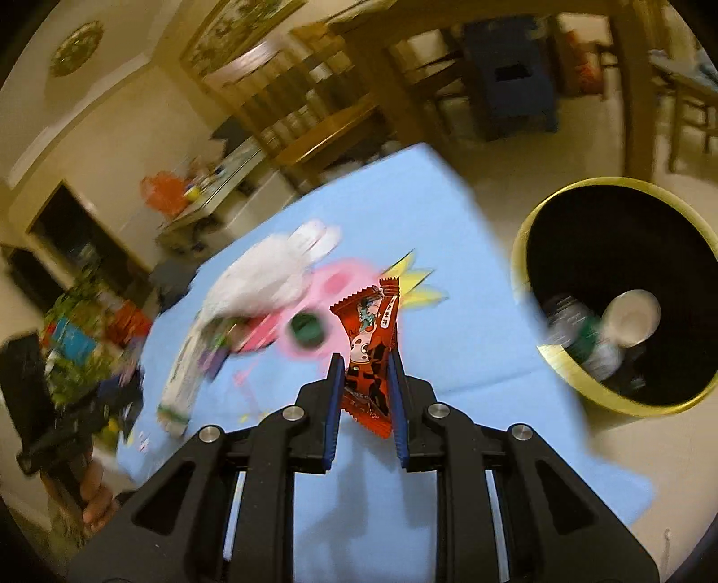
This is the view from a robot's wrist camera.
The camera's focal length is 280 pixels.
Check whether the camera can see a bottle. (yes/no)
Yes

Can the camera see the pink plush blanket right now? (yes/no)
No

